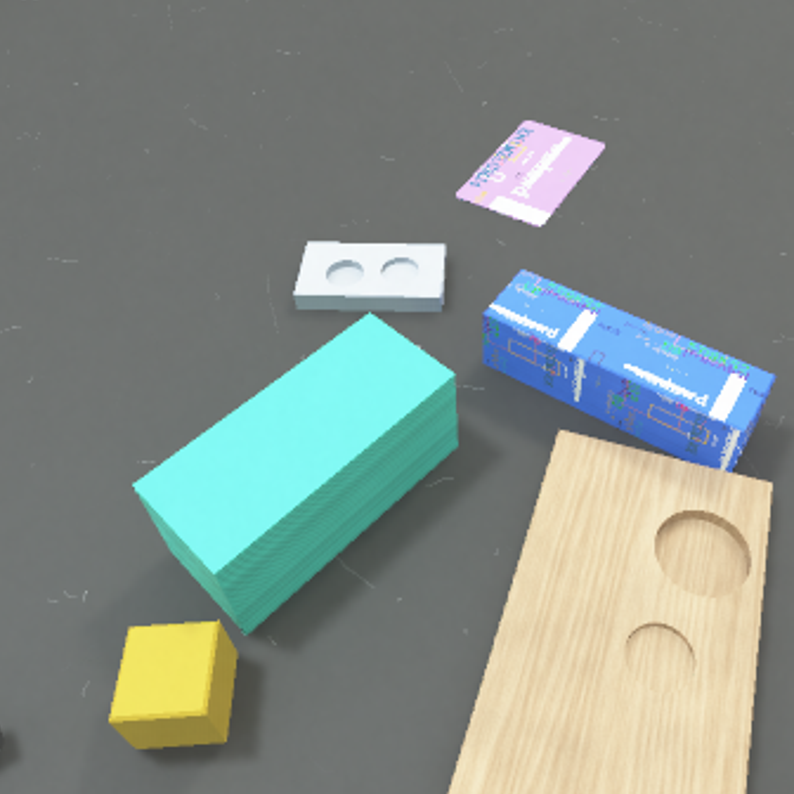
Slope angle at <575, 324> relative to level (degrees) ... 0
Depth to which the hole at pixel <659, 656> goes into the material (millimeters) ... 3
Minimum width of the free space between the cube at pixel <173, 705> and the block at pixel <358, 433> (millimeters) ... 7
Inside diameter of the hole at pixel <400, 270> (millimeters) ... 19
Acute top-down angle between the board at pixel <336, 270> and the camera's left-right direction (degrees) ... 6
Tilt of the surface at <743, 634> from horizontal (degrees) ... 0
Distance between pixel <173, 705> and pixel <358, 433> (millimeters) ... 101
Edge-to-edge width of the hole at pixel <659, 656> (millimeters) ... 23
